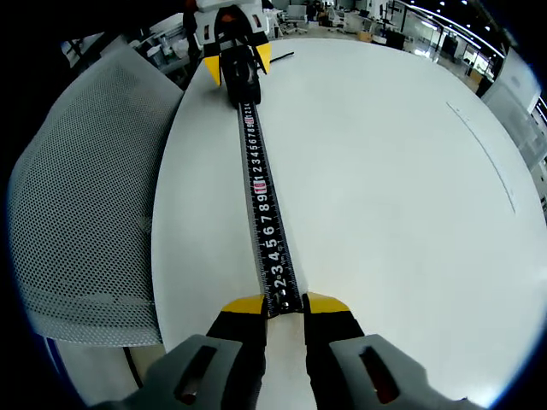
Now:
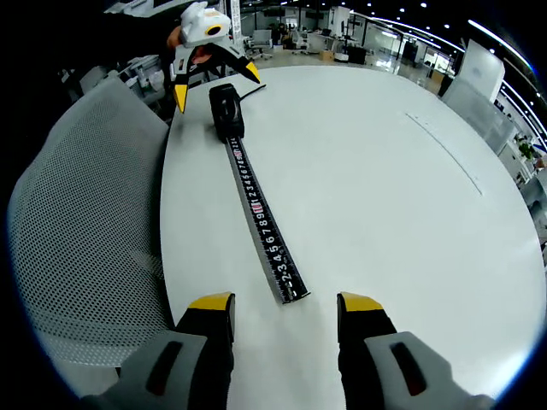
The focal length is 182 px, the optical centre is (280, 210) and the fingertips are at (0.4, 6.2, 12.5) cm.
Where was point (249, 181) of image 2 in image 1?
[257, 153]
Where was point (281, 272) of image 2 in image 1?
[275, 275]
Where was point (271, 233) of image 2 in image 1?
[271, 222]
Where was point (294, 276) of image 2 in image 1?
[289, 283]
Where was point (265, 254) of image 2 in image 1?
[259, 250]
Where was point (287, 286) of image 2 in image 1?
[278, 296]
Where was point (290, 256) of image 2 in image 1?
[289, 256]
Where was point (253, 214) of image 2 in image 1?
[253, 195]
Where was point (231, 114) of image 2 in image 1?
[244, 76]
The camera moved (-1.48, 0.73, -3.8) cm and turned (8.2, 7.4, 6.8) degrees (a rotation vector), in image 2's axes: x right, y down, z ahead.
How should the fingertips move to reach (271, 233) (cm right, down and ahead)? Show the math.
In image 1: (271, 222)
Lens distortion: small
Corrected for the turn = (271, 222) rotated by (-8.2, -7.4, -6.8) degrees = (250, 251)
Disparity in x = 250 - 271 = -21 px
Pixels from centre = 250 - 280 = -30 px
Depth = (focal length * move right - pixels from centre * move ahead) / disparity = (182 * (-1.48) - (-30) * (-3.8)) / (-21) = (-269.36 - 114) / (-21) = -383.36 / (-21) = 18.3 cm
Right of the camera = (x - centre x) * depth / focal length = (271 - 280) * 18.3 / 182 = -0.9 cm
Down from the camera = (y - centre y) * depth / focal length = (233 - 210) * 18.3 / 182 = 2.3 cm
From the fingertips = (right, down, depth) - fingertips = (-0.9, 2.3, 18.3) - (0.4, 6.2, 12.5) = (-1.3, -3.9, 5.8) cm
Is that point where the fingertips would close? no
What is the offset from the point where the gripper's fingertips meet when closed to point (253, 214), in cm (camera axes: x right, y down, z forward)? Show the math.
In image 1: (253, 195)
Lens distortion: small
Corrected for the turn = (253, 195) rotated by (-8.2, -7.4, -6.8) degrees = (228, 226)
Disparity in x = 228 - 253 = -25 px
Pixels from centre = 228 - 280 = -52 px
Depth = (focal length * move right - pixels from centre * move ahead) / disparity = (182 * (-1.48) - (-52) * (-3.8)) / (-25) = (-269.36 - 197.6) / (-25) = -466.96 / (-25) = 18.7 cm
Right of the camera = (x - centre x) * depth / focal length = (253 - 280) * 18.7 / 182 = -2.8 cm
Down from the camera = (y - centre y) * depth / focal length = (214 - 210) * 18.7 / 182 = 0.4 cm
From the fingertips = (right, down, depth) - fingertips = (-2.8, 0.4, 18.7) - (0.4, 6.2, 12.5) = (-3.2, -5.8, 6.2) cm
Is that point where the fingertips would close? no
